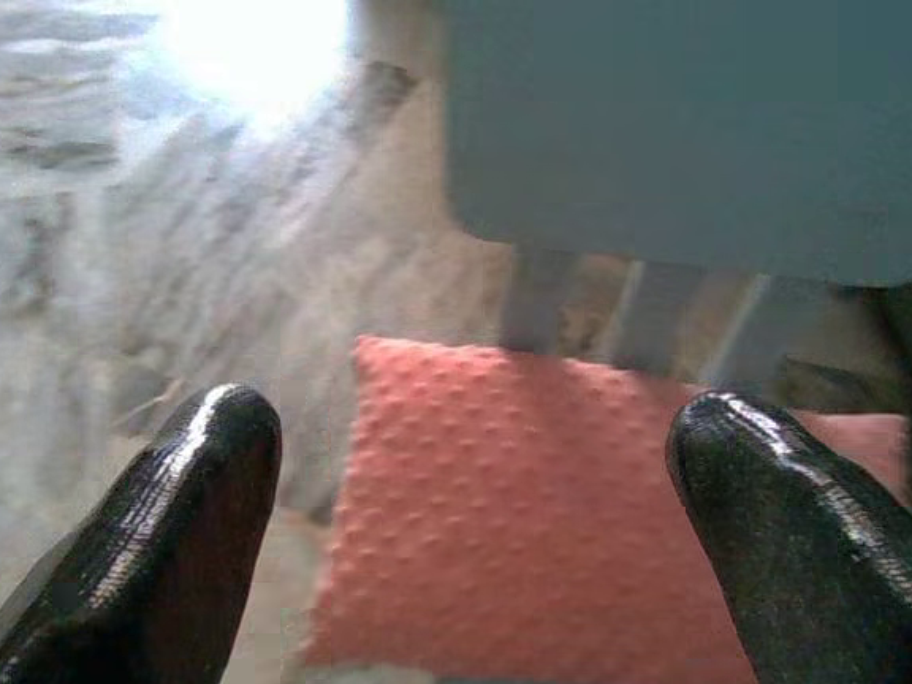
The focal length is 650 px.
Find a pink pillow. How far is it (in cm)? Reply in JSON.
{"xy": [515, 542], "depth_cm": 41.2}
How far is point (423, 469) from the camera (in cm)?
43.9
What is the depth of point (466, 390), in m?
0.468
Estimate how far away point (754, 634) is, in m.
0.083
